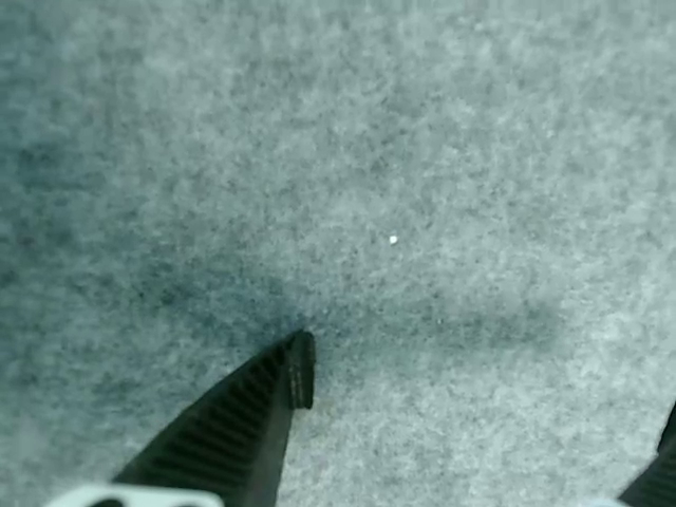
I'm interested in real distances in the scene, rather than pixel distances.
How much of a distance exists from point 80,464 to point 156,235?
0.189 ft

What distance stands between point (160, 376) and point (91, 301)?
0.023 metres

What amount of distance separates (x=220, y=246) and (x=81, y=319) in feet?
0.115

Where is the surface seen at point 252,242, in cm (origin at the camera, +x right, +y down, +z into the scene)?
(-2.3, -0.3, 11.2)

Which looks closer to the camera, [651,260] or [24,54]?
[24,54]

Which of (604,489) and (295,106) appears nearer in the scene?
(295,106)

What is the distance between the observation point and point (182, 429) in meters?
0.084

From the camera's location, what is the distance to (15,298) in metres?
0.106

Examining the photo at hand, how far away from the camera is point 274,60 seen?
10.7cm

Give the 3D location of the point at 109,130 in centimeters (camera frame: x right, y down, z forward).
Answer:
(-5.3, -2.7, 10.4)

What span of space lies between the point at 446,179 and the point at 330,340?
1.92 inches

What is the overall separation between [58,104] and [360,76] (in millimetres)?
66

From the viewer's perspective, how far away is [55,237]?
10.6 centimetres

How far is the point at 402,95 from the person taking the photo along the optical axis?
0.366ft

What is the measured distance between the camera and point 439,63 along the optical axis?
112mm

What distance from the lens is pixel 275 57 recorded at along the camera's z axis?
107mm

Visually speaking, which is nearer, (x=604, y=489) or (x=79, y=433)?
(x=79, y=433)

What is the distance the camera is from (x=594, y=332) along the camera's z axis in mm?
127

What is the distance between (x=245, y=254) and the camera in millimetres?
112

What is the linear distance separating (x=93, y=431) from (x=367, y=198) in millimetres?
85

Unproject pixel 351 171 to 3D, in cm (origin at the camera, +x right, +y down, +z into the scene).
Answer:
(0.0, -2.0, 11.3)
